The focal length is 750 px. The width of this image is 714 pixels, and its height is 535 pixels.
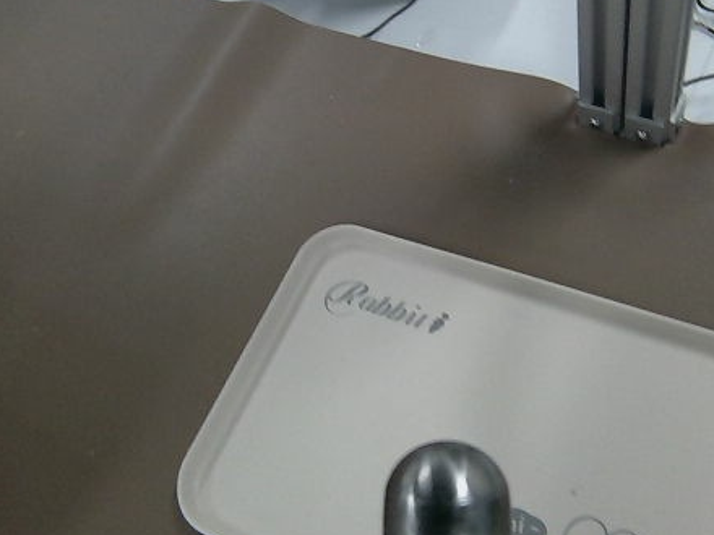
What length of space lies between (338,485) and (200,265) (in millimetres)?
202

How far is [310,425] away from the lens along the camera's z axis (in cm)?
47.8

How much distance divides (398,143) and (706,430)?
293 millimetres

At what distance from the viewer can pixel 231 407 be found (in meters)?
0.496

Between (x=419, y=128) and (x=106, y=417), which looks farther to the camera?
(x=419, y=128)

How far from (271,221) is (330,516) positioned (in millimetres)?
223

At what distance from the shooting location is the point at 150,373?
53.0cm

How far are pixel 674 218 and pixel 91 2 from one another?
0.602 metres

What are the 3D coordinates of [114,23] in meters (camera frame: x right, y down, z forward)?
(-0.238, -0.240, 0.736)

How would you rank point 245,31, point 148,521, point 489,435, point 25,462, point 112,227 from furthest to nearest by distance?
point 245,31 > point 112,227 > point 25,462 > point 148,521 > point 489,435

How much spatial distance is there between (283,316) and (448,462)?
396mm

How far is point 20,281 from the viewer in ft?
1.983

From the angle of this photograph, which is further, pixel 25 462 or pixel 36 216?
pixel 36 216

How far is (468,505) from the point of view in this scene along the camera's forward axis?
0.124m

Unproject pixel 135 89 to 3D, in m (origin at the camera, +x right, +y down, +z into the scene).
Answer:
(-0.200, -0.161, 0.680)

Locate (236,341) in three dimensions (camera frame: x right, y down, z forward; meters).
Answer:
(-0.083, 0.051, 0.524)

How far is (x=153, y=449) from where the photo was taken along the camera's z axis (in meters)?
0.501

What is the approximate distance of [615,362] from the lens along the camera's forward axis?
0.444 metres

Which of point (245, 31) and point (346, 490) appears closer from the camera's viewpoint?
point (346, 490)

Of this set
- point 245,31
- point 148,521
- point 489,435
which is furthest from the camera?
point 245,31

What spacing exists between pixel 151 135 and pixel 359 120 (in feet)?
0.610

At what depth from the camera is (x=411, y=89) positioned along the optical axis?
0.593 metres

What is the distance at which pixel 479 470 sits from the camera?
5.05 inches
